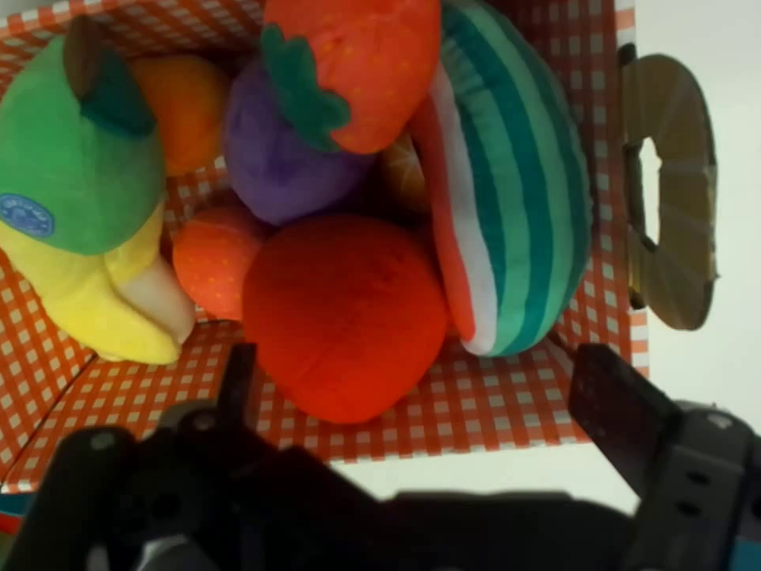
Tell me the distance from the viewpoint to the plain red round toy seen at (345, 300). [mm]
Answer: 195
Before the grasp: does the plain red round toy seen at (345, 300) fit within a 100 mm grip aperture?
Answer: yes
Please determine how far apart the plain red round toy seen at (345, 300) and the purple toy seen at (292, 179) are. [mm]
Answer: 48
